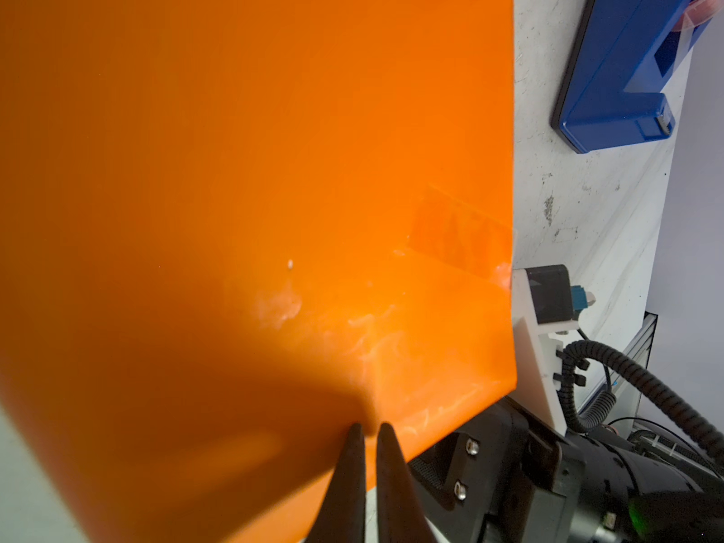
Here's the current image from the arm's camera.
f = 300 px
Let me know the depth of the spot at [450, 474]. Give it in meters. 0.160
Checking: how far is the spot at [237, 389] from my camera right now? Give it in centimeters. 7.2
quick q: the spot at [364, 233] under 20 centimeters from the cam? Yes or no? yes
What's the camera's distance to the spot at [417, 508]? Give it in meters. 0.063
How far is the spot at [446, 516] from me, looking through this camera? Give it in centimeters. 15.4
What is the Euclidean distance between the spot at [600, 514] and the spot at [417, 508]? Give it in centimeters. 15.9
